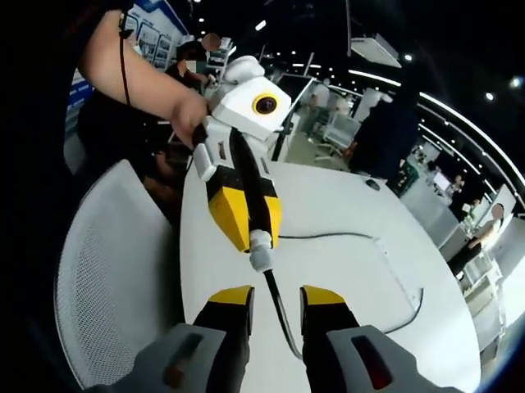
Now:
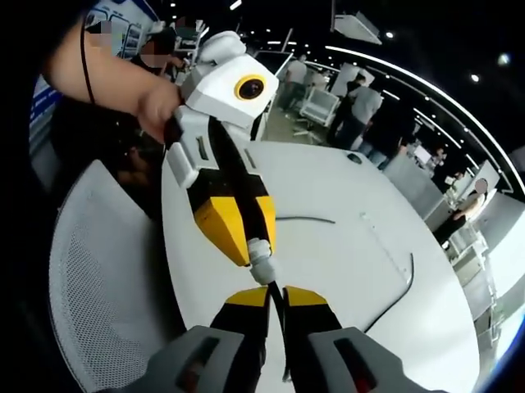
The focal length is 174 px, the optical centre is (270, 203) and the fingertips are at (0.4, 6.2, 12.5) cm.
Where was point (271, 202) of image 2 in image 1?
[278, 203]
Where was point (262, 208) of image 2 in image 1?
[268, 205]
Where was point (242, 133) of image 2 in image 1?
[259, 144]
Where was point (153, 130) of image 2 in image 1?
[184, 135]
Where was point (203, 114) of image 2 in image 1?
[226, 124]
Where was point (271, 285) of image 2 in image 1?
[267, 274]
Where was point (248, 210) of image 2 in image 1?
[255, 204]
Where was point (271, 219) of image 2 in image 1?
[276, 217]
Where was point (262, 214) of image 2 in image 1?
[268, 210]
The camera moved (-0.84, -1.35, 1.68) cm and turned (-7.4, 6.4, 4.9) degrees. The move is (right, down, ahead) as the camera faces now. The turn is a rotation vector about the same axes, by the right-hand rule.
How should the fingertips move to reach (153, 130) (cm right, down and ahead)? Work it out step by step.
Match in image 1: (184, 135)
Lens distortion: too large to triangulate
Depth ≈ 13.9 cm
Right of the camera ≈ -12.1 cm
Down from the camera ≈ -7.6 cm
Offset = (right, down, depth) - fingertips = (-12.1, -7.6, 13.9) - (0.4, 6.2, 12.5) = (-12.5, -13.8, 1.4) cm
Is that point where the fingertips would close? no
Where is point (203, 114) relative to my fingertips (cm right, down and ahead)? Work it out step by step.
Match in image 1: (226, 124)
Lens distortion: too large to triangulate
Depth ≈ 13.1 cm
Right of the camera ≈ -5.9 cm
Down from the camera ≈ -7.9 cm
Offset = (right, down, depth) - fingertips = (-5.9, -7.9, 13.1) - (0.4, 6.2, 12.5) = (-6.3, -14.1, 0.6) cm
Is that point where the fingertips would close? no
